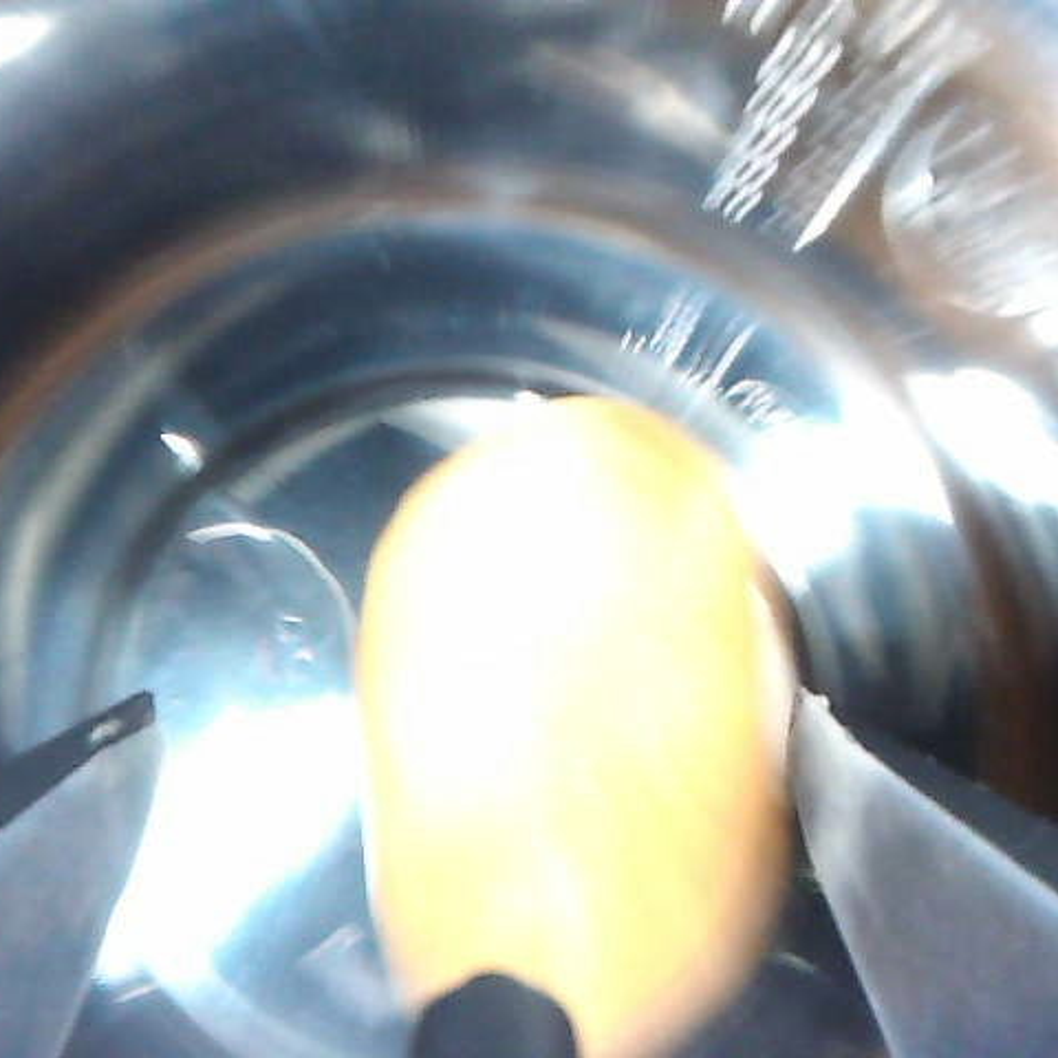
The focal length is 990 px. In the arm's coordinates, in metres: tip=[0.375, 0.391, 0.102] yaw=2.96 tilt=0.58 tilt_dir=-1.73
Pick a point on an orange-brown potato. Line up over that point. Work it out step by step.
Orange-brown potato: at (576, 799)
Where the gripper would land: (477, 717)
Offset right in the image: about 0.011 m
Offset up in the image: about -0.009 m
Image right, in the arm's axes = (cos(yaw), sin(yaw)) = (cos(2.96), sin(2.96)) = (-0.984, 0.181)
Image up, in the arm's axes = (-sin(yaw), cos(yaw)) = (-0.181, -0.984)
Move = offset right * image right + offset up * image up = 0.011 * (-0.984, 0.181) + (-0.009) * (-0.181, -0.984) = (-0.009, 0.011) m
New position = tip + move = (0.375, 0.391) + (-0.009, 0.011) = (0.366, 0.402) m
Length of the move = sqrt((-0.009)^2 + 0.011^2) = 0.014 m
Lined up before the move (within 0.02 m)? 0.014 < 0.02, so yes
